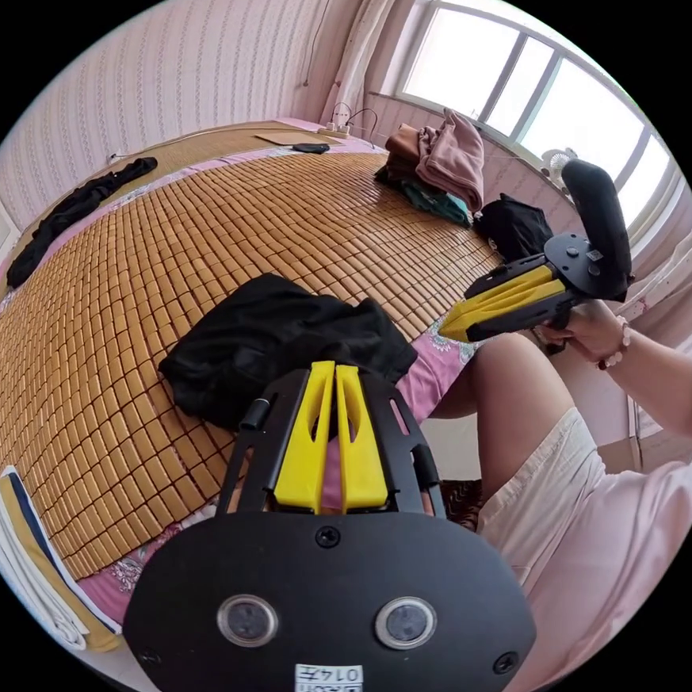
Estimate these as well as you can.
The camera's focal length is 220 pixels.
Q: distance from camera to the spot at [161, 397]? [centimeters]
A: Roughly 22.9 cm
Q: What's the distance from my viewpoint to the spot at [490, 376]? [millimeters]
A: Roughly 375 mm
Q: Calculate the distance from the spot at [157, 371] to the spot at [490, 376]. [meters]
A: Roughly 0.559 m
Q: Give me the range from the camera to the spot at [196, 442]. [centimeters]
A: Roughly 22.1 cm
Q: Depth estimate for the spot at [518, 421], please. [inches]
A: Roughly 10.9 in
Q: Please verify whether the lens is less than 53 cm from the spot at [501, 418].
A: Yes
